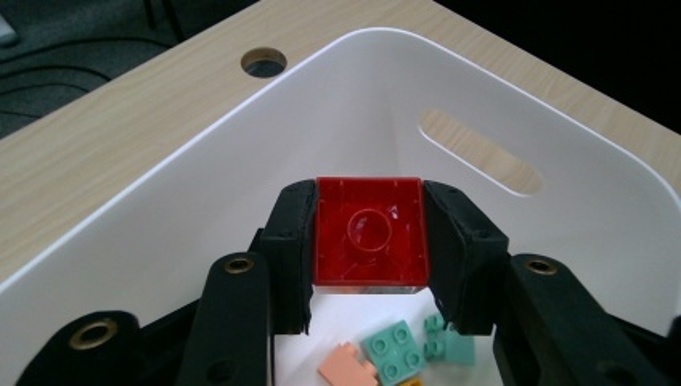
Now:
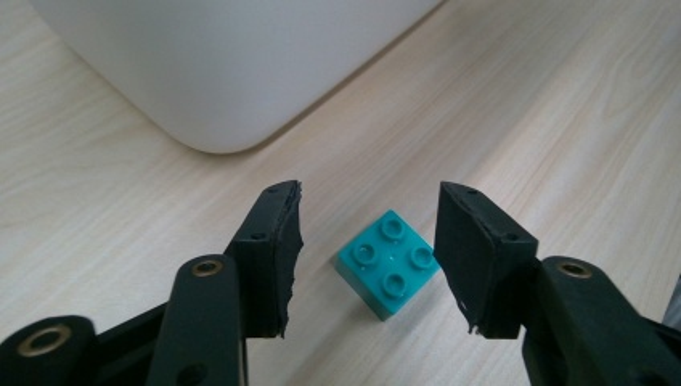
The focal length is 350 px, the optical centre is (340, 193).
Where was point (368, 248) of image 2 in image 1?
moved
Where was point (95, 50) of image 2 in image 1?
out of view
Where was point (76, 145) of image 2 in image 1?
out of view
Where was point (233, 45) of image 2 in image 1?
out of view
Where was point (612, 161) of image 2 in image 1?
out of view
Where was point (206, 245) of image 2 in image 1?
out of view
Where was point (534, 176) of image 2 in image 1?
out of view
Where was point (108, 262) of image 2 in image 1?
out of view
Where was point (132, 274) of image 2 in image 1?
out of view
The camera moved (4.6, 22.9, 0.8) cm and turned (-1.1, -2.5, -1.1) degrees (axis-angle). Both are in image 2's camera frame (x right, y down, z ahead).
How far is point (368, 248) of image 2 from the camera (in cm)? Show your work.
Match in image 1: it moved, so can't triangulate
Depth ≈ 14.0 cm
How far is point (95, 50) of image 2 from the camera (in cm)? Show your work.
Match in image 1: out of view, so can't triangulate
Depth ≈ 15.8 cm
